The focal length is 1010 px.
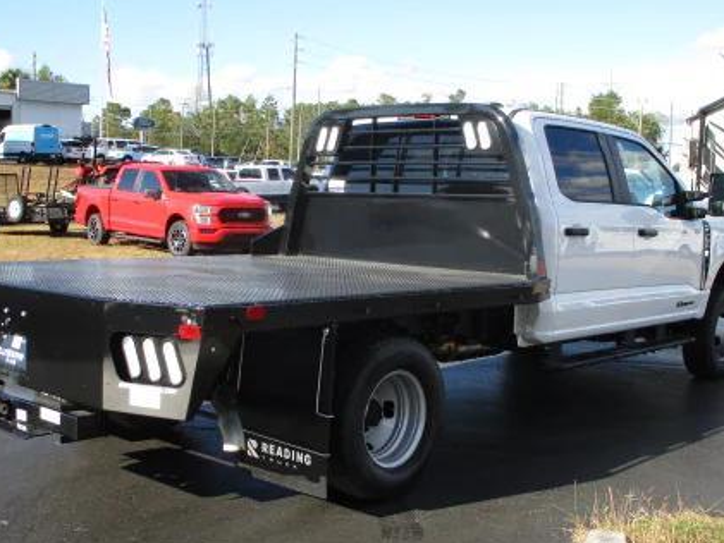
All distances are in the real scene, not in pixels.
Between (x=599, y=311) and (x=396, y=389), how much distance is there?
2.27 metres

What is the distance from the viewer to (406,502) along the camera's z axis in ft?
17.9

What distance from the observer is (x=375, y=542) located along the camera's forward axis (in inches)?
192

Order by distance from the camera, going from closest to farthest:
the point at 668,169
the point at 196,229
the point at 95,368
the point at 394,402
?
the point at 95,368, the point at 394,402, the point at 668,169, the point at 196,229

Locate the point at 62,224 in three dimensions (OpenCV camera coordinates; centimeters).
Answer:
(-670, -106, 2232)

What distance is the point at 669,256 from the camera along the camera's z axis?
8.12m

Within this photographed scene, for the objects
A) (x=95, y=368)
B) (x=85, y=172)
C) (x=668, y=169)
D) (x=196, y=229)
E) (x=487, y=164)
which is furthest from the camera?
(x=85, y=172)

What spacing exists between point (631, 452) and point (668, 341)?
183 centimetres

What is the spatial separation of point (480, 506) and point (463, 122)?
2564 mm

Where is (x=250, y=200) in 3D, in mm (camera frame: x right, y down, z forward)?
(-2193, -1399, 19716)

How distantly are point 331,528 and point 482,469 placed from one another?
56.0 inches

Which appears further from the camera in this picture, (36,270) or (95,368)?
(36,270)

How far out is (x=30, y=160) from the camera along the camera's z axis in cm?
5717

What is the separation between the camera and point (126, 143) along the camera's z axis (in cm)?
6620

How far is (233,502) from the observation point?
5.38 metres

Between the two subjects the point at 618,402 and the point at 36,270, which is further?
the point at 618,402

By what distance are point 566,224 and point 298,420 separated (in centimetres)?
279

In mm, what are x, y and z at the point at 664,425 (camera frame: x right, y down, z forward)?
(2222, 1133, 7544)

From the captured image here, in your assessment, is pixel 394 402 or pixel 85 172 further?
pixel 85 172

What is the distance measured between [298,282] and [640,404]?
12.8 feet

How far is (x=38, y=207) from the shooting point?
2237 centimetres

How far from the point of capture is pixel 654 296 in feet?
26.0

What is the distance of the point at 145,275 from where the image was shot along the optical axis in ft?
19.0
